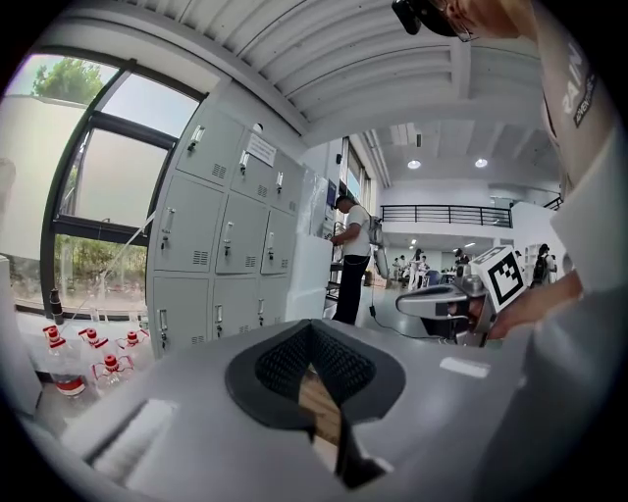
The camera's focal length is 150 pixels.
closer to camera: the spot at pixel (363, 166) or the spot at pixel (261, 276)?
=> spot at pixel (261, 276)
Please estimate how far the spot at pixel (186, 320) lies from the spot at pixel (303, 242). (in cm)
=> 92
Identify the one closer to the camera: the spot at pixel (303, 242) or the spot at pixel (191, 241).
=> spot at pixel (191, 241)
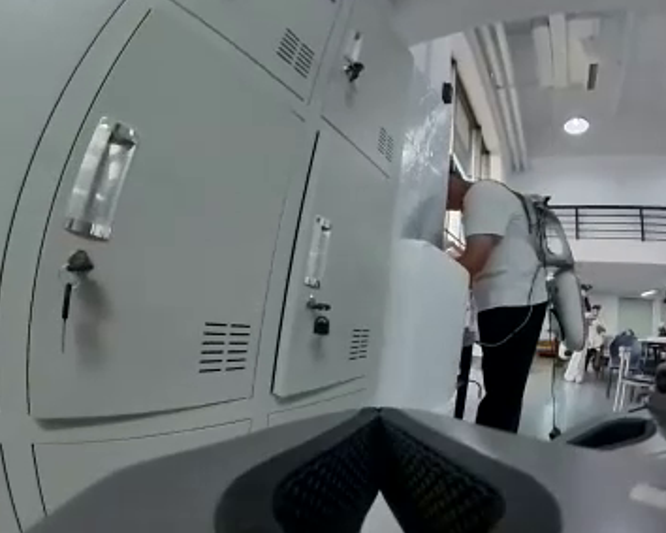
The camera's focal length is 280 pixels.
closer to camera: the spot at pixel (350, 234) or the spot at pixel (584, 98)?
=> spot at pixel (350, 234)
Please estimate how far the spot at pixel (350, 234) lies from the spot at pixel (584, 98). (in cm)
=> 698
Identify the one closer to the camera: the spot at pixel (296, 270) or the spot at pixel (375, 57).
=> spot at pixel (296, 270)
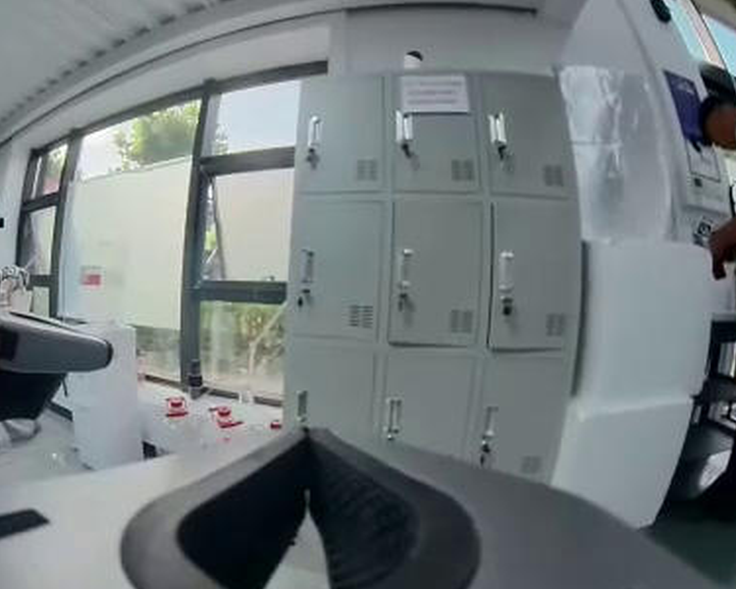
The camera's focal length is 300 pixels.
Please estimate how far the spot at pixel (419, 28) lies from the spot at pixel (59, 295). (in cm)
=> 340
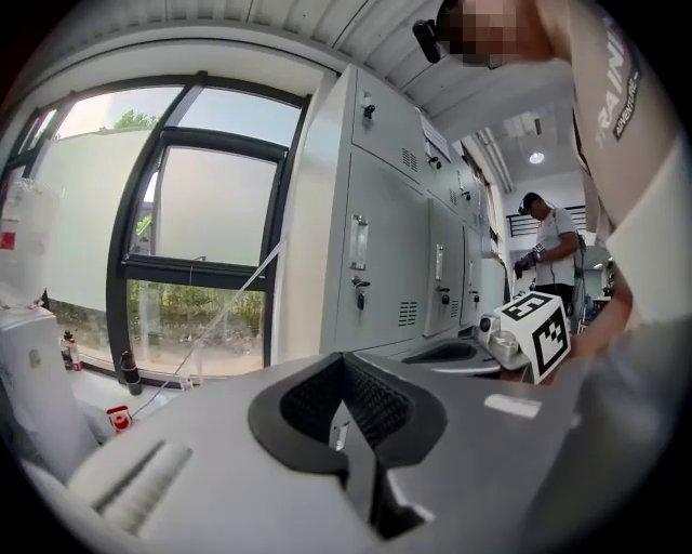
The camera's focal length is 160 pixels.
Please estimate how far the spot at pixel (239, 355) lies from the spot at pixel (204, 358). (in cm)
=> 21
